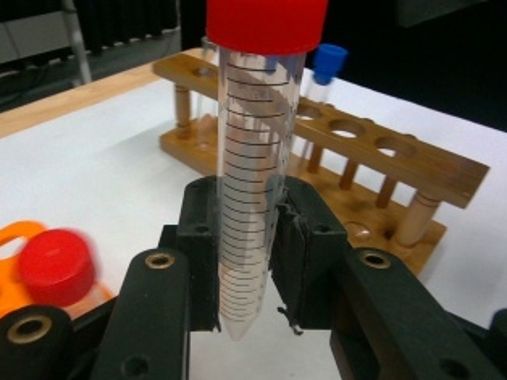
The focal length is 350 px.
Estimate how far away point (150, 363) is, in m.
0.049
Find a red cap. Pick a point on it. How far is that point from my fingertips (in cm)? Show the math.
Where the fingertips would meet: at (242, 217), depth ≈ 11.4 cm
Red cap: at (55, 267), depth ≈ 9.3 cm
Forward = object depth − fingertip depth = 9.3 − 11.4 = -2.1 cm
Right of the fingertips ≈ -5.2 cm
Down from the fingertips ≈ 1.2 cm
Total distance = √(forward² + right² + down²) = √((-2.1)² + (-5.2)² + 1.2²) = 5.7 cm
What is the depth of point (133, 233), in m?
0.261
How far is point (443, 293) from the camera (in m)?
0.226
